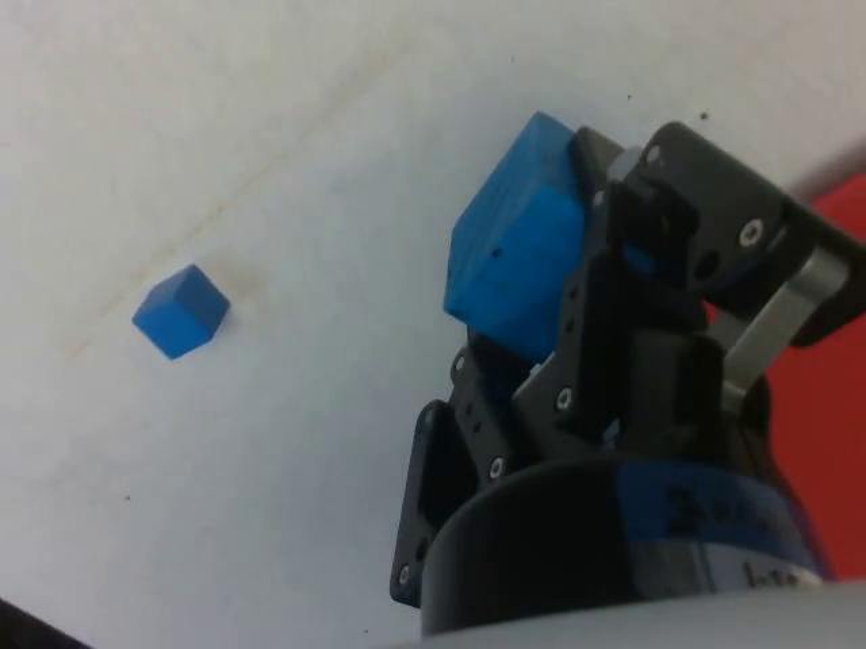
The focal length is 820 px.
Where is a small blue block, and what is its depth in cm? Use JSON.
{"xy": [181, 311], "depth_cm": 38.2}
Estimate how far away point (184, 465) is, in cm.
48.8
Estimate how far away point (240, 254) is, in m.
0.397
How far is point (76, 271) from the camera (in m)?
0.410
